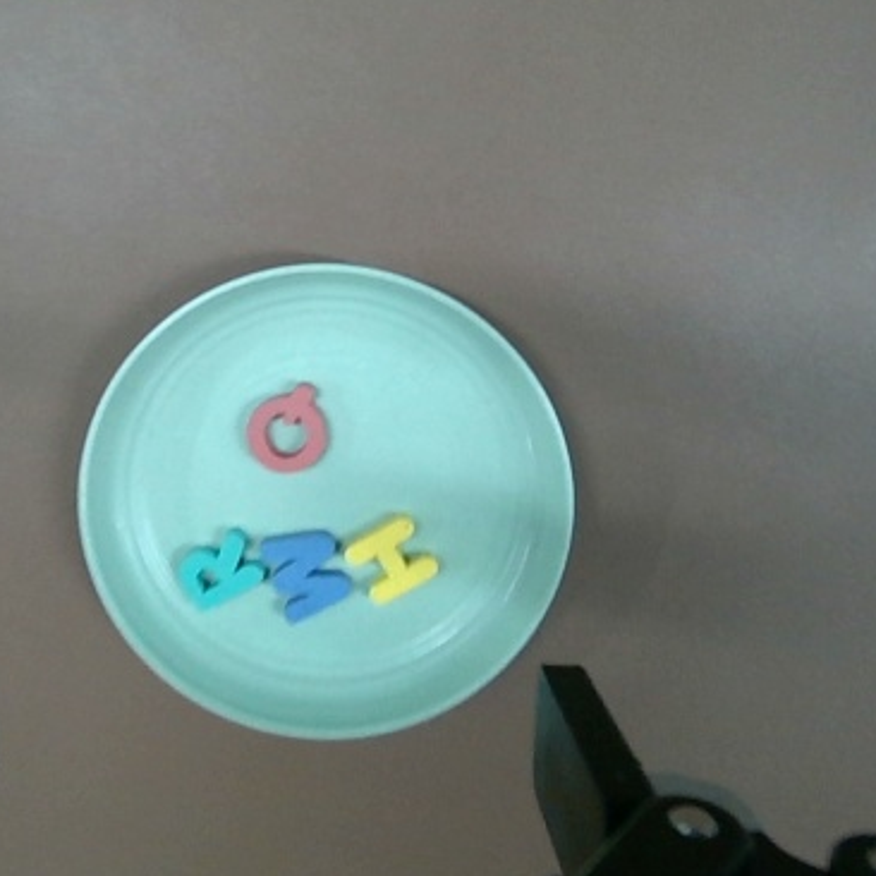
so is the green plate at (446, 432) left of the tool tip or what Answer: No
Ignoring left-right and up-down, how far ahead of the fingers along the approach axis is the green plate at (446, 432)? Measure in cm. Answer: 22.6
